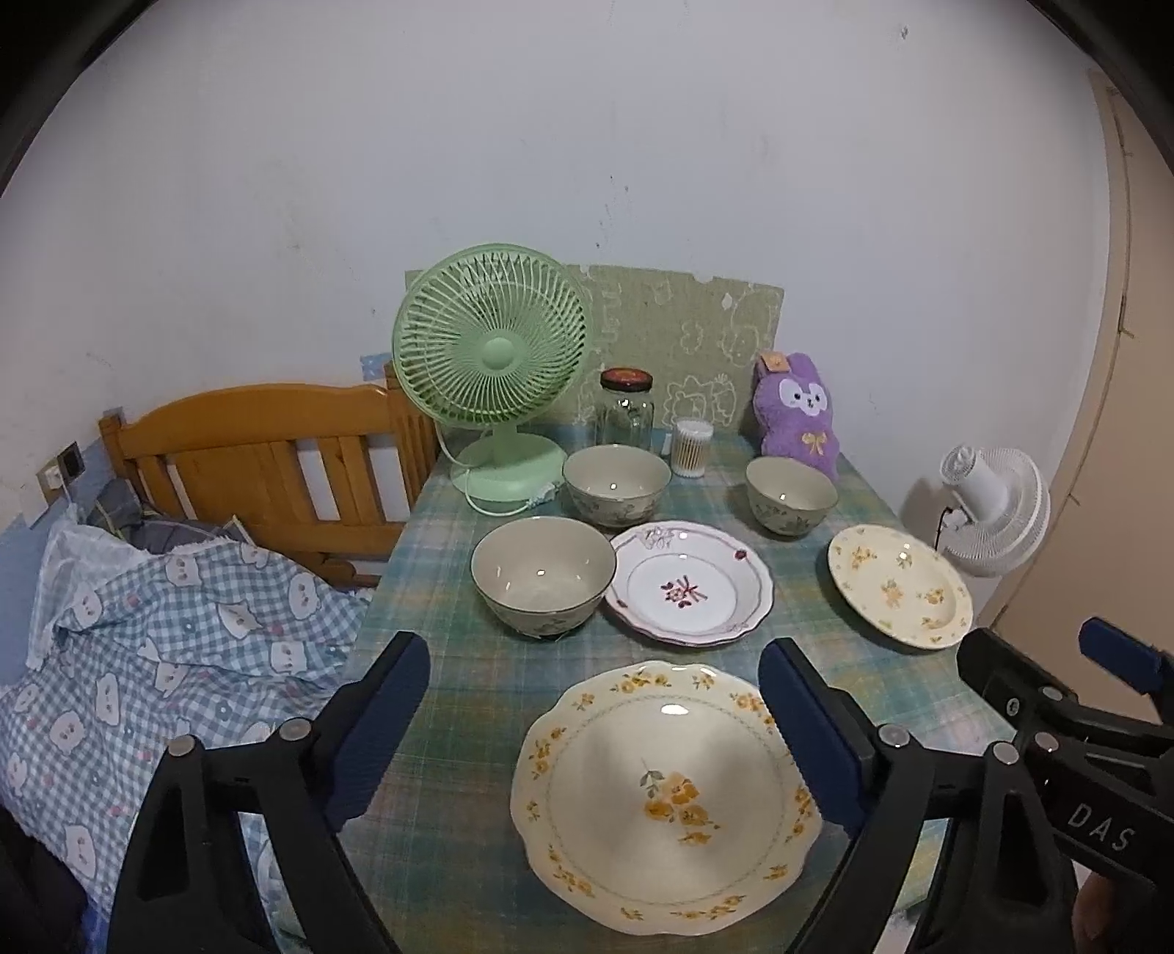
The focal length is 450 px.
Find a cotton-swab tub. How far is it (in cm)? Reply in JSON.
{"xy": [692, 448], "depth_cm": 62.8}
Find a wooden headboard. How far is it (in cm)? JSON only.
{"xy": [257, 456], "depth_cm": 70.4}
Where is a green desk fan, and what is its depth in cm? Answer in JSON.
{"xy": [492, 360], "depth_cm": 43.3}
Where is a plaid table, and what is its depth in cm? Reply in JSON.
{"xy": [456, 661], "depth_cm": 37.6}
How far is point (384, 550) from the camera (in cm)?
84.7
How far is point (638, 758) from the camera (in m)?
0.303
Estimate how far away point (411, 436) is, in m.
0.700
